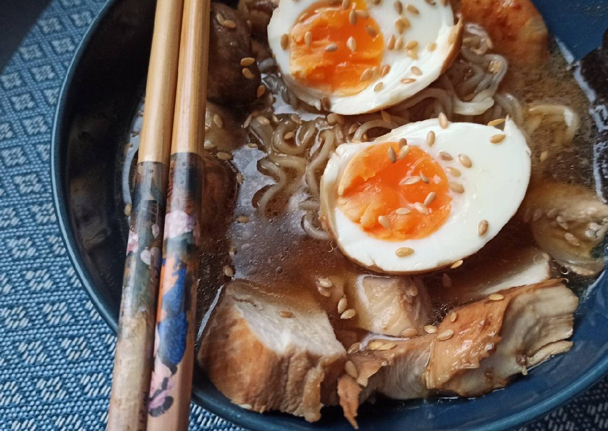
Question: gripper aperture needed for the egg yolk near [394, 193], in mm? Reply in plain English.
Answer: My estimate is 29 millimeters.

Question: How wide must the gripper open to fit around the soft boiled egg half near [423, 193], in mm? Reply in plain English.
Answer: Somewhere near 38 millimeters.

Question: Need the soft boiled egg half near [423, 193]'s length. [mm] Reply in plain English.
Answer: I make the soft boiled egg half near [423, 193] about 55 millimeters.

